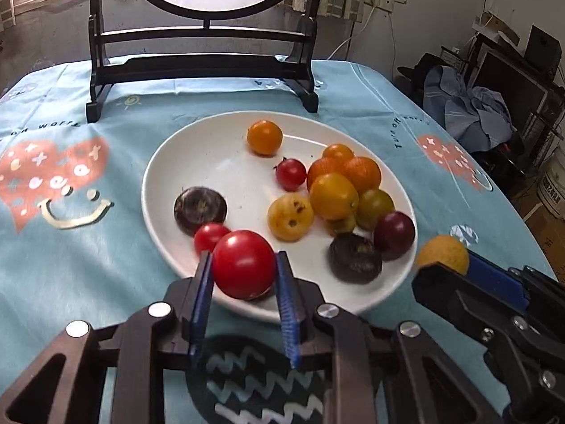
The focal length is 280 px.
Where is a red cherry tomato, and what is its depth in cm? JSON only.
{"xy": [243, 259], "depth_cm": 10.8}
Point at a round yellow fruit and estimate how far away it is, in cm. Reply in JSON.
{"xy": [290, 216], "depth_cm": 21.2}
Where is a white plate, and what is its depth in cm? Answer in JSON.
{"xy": [209, 153], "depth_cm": 29.4}
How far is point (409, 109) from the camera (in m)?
0.472
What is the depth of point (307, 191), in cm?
28.0
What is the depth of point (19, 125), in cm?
30.7
